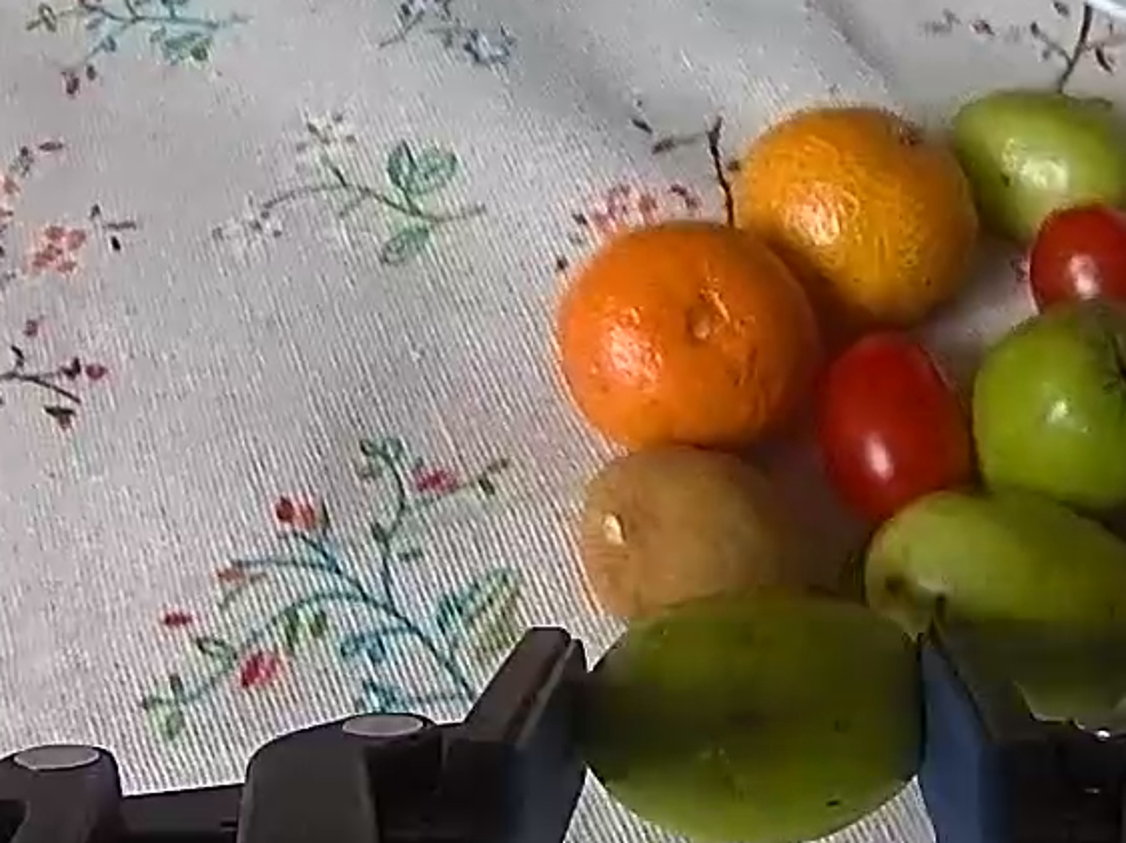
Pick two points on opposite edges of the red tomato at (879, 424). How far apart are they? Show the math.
Real size: about 1.9 cm
Opposite edges: (820, 450), (955, 393)
Size in pixels = sqrt((955 - 820)^2 + (450 - 393)^2) = 147 px
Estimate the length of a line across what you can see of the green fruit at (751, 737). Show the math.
Real size: about 2.5 cm
Opposite edges: (751, 591), (751, 841)
Size in pixels = 841 - 591 = 250 px
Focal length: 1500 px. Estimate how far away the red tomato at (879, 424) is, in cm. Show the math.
Depth = focal length * real size / size in pixels = 1500 * 1.9 / 147 = 19.4 cm
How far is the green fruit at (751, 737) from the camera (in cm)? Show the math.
Depth = focal length * real size / size in pixels = 1500 * 2.5 / 250 = 15.0 cm
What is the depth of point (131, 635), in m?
0.181
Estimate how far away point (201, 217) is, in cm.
22.7
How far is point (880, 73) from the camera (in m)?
0.252
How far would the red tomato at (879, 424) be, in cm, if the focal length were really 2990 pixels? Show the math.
Depth = focal length * real size / size in pixels = 2990 * 1.9 / 147 = 38.6 cm
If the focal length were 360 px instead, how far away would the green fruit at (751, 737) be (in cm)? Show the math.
Depth = focal length * real size / size in pixels = 360 * 2.5 / 250 = 3.6 cm
